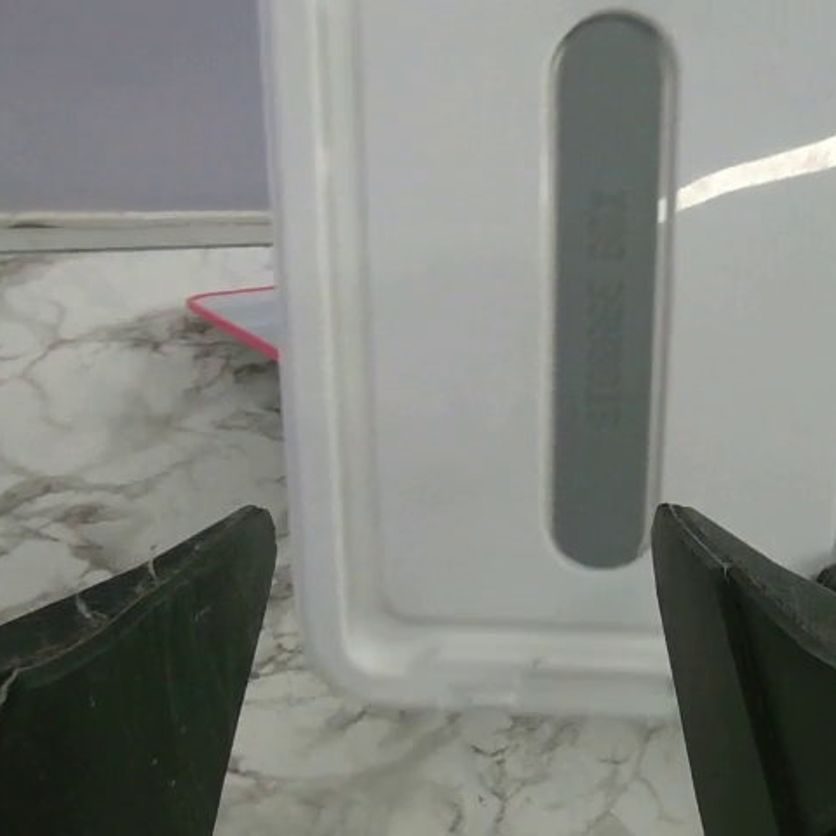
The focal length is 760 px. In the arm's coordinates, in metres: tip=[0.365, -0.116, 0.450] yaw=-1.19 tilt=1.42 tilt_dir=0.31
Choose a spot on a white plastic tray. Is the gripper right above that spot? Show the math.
White plastic tray: at (483, 122)
Where the gripper would land: (317, 661)
Gap right in the picture ≈ 0.005 m
Gap up in the picture ≈ 0.128 m
Picture right, in the arm's axes = (cos(yaw), sin(yaw)) = (cos(-1.19), sin(-1.19)) = (0.372, -0.928)
Picture up, in the arm's axes = (-sin(yaw), cos(yaw)) = (0.928, 0.372)
Move = gap right × picture right + gap up × picture up = 0.005 × (0.372, -0.928) + 0.128 × (0.928, 0.372) = (0.121, 0.043) m
New position = tip + move = (0.365, -0.116) + (0.121, 0.043) = (0.486, -0.073) m
Distance to move = √(0.121² + 0.043²) = 0.128 m
Lined up (within 0.02 m)? 0.128 ≥ 0.02, so no
